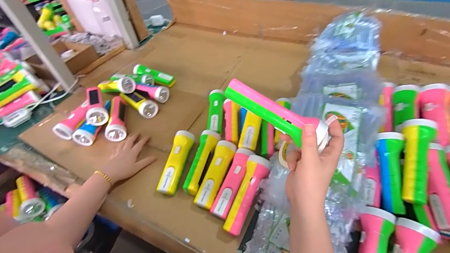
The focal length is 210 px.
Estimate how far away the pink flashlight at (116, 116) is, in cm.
64.9
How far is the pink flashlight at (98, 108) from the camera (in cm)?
65.6
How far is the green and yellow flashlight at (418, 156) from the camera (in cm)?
41.2
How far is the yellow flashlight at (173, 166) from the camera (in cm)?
53.0
